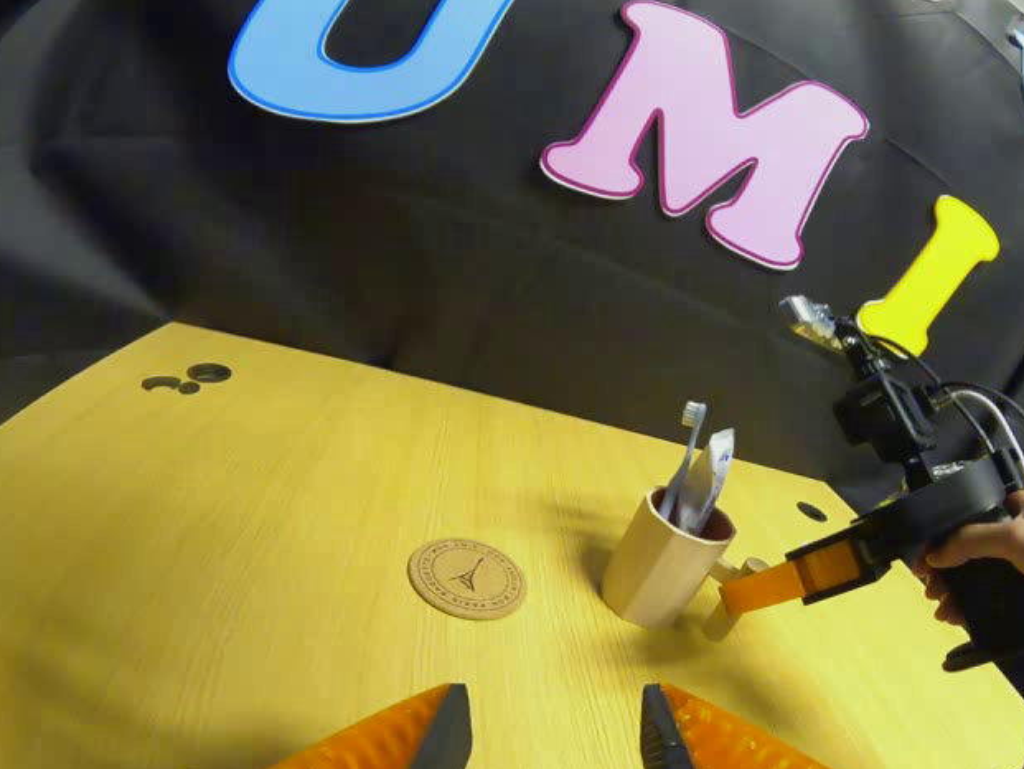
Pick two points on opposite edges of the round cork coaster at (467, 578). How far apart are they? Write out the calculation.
True span ~ 9.1 cm
Edge pixels: (409, 579), (525, 579)
Span in pixels = 525 - 409 = 116 px
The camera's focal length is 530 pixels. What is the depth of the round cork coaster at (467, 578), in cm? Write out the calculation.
Distance = focal length * true span / span in pixels = 530 * 9.1 / 116 = 41.6 cm
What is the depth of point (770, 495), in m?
0.748
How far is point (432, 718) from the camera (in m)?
0.122
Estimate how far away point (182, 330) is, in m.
0.560
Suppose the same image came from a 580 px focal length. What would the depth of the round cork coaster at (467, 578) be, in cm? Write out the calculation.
Distance = focal length * true span / span in pixels = 580 * 9.1 / 116 = 45.5 cm
